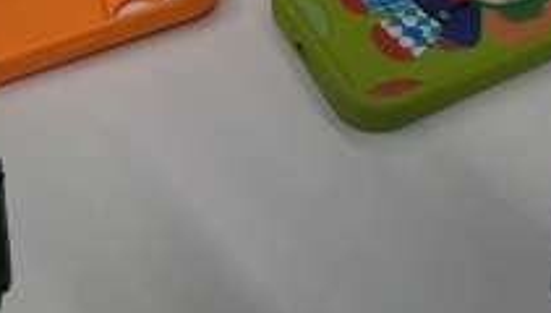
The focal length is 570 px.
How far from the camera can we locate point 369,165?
179mm

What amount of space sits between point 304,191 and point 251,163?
0.020 meters

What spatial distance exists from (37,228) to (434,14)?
0.489 feet

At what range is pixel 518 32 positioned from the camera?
18.9cm

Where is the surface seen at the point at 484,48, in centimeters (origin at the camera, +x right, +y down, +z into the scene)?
(6.6, -3.5, 18.7)

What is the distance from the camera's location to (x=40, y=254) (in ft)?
0.560

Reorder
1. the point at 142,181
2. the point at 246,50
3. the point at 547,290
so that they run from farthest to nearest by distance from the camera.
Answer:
1. the point at 246,50
2. the point at 142,181
3. the point at 547,290

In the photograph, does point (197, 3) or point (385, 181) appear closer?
point (385, 181)

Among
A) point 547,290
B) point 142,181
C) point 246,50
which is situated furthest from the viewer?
point 246,50

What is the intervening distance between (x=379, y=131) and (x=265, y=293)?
0.208ft

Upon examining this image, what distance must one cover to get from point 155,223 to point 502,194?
103mm

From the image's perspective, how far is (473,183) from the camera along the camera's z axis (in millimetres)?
174

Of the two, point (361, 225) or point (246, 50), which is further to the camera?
point (246, 50)

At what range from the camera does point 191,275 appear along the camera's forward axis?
6.47 inches

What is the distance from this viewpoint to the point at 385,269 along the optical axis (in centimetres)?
16.2

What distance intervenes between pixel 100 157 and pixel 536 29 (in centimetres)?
14.9

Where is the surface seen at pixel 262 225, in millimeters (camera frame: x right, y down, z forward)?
(-4, 21, 171)

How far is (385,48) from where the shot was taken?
189mm

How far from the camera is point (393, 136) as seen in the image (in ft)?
0.604

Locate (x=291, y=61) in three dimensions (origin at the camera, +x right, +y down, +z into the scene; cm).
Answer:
(0.5, -3.4, 20.3)

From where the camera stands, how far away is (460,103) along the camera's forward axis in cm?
18.9

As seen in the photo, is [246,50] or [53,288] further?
[246,50]
